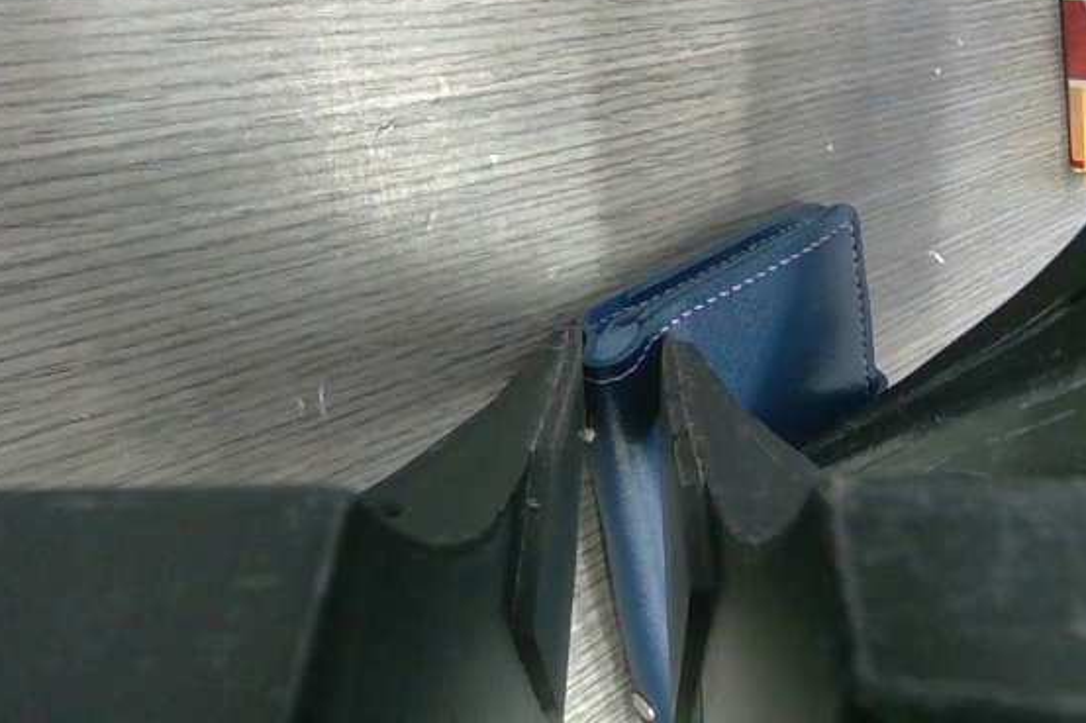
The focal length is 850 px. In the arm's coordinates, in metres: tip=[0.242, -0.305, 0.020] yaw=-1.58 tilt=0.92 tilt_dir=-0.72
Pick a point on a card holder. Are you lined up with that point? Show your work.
Card holder: pixel (761, 300)
Going straight down, the gripper lands at: (613, 358)
Offset right in the picture: about 0.032 m
Offset up in the picture: about 0.005 m
Picture right, in the arm's axes = (cos(yaw), sin(yaw)) = (cos(-1.58), sin(-1.58)) = (-0.009, -1.000)
Picture up, in the arm's axes = (-sin(yaw), cos(yaw)) = (1.000, -0.009)
Move = offset right * picture right + offset up * picture up = 0.032 * (-0.009, -1.000) + 0.005 * (1.000, -0.009) = (0.005, -0.032) m
Goal = tip + move = (0.242, -0.305) + (0.005, -0.032) = (0.247, -0.337) m
Length of the move = sqrt(0.005^2 + (-0.032)^2) = 0.032 m
Lined up (within 0.02 m)? 0.032 >= 0.02, so no
